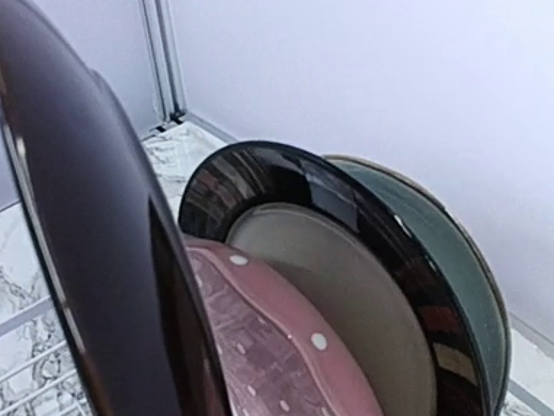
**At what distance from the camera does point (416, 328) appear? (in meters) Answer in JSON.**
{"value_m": 0.19}

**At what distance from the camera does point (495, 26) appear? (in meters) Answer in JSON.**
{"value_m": 0.32}

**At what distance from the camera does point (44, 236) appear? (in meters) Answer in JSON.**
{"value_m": 0.05}

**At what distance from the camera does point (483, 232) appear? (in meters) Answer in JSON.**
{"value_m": 0.41}

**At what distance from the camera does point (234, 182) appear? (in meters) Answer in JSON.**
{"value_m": 0.25}

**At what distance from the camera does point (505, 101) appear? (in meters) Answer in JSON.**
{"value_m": 0.35}

